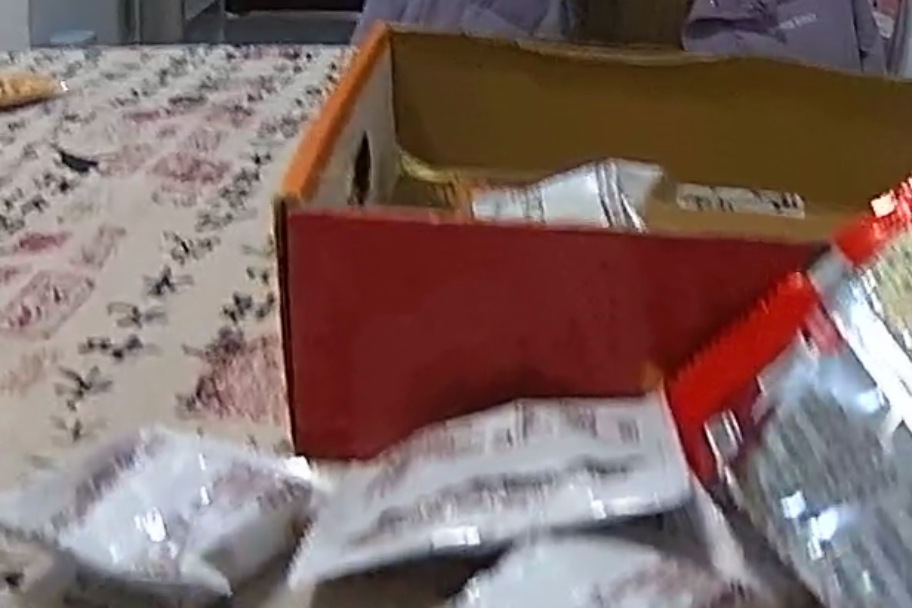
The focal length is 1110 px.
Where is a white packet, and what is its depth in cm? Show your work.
Position in the image: (529, 469)
Edge pixels: (316, 523), (678, 437)
Span in pixels = sqrt((678 - 316)**2 + (523 - 437)**2) = 372 px
Physical span ~ 8.3 cm
Depth = focal length * physical span / span in pixels = 1110 * 8.3 / 372 = 24.8 cm
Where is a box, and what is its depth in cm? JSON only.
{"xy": [415, 315], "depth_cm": 26.0}
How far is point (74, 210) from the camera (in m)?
0.425
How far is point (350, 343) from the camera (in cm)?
26.4
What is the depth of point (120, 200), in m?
0.431
